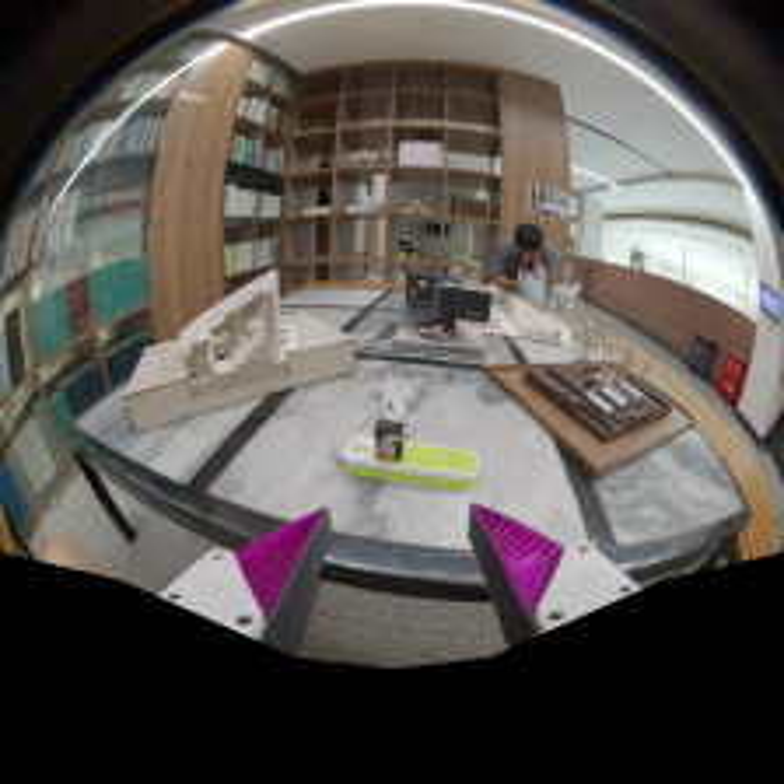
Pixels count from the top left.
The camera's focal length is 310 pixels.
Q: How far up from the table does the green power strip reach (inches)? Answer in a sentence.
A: Its top is 1.2 inches up.
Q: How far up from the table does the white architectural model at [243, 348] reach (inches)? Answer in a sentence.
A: It's 8.4 inches tall.
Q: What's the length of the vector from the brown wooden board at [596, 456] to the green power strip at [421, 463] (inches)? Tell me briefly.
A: Looks like 13.4 inches.
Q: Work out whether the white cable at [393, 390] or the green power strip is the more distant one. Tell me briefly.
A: Probably the white cable.
